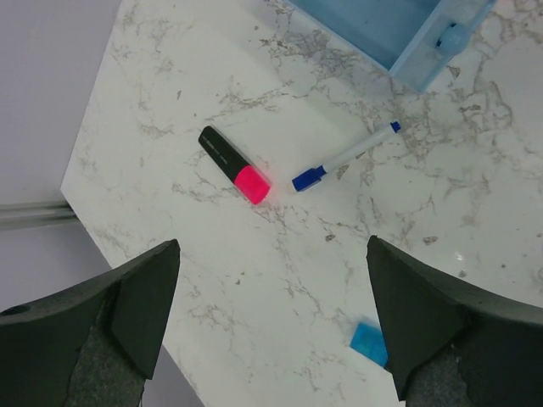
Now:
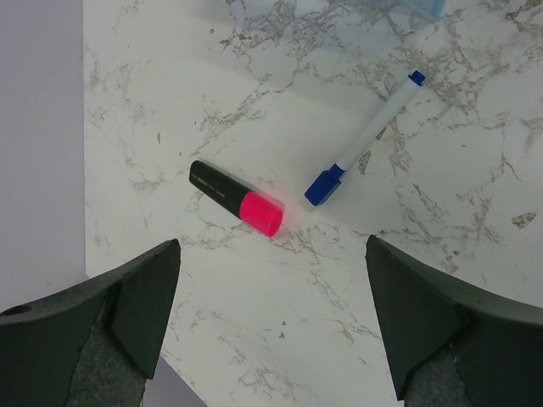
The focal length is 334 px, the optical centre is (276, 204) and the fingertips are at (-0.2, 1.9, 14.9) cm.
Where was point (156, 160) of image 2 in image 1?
[170, 112]
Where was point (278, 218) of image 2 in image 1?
[265, 192]
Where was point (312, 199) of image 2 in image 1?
[296, 186]
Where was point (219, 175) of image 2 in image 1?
[226, 145]
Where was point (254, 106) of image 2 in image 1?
[273, 101]
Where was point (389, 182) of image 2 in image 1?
[355, 190]
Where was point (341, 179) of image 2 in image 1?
[322, 178]
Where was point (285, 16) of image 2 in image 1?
[318, 43]
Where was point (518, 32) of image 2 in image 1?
[463, 121]
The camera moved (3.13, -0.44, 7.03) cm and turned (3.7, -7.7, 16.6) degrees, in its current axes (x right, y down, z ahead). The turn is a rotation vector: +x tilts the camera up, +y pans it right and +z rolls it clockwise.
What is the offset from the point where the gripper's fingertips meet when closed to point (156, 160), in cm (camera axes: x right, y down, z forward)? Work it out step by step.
Same point in image 1: (170, 112)
Lens distortion: small
Without the rotation = (170, 112) rotated by (-3.7, 7.7, -16.6) degrees = (201, 163)
Parallax in x = 201 - 156 = 45 px
Pixels from centre = 201 - 276 = -75 px
Depth = (focal length * move right - pixels from centre * move ahead) / parallax = (334 * 3.13 - (-75) * 7.03) / 45 = (1045.42 - (-527.25)) / 45 = 1572.67 / 45 = 34.9 cm
Right of the camera = (x - centre x) * depth / focal length = (156 - 276) * 34.9 / 334 = -12.5 cm
Down from the camera = (y - centre y) * depth / focal length = (160 - 204) * 34.9 / 334 = -4.6 cm
From the fingertips = (right, down, depth) - fingertips = (-12.5, -4.6, 34.9) - (-0.2, 1.9, 14.9) = (-12.3, -6.5, 20.0) cm
Between the fingers? no
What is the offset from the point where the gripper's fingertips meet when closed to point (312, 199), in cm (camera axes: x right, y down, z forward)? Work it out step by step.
Same point in image 1: (296, 186)
Lens distortion: small
Without the rotation = (296, 186) rotated by (-3.7, 7.7, -16.6) degrees = (338, 196)
Parallax in x = 338 - 312 = 26 px
Pixels from centre = 338 - 276 = 62 px
Depth = (focal length * move right - pixels from centre * move ahead) / parallax = (334 * 3.13 - 62 * 7.03) / 26 = (1045.42 - 435.86) / 26 = 609.56 / 26 = 23.4 cm
Right of the camera = (x - centre x) * depth / focal length = (312 - 276) * 23.4 / 334 = 2.5 cm
Down from the camera = (y - centre y) * depth / focal length = (199 - 204) * 23.4 / 334 = -0.4 cm
From the fingertips = (right, down, depth) - fingertips = (2.5, -0.4, 23.4) - (-0.2, 1.9, 14.9) = (2.7, -2.3, 8.5) cm
Between the fingers? no
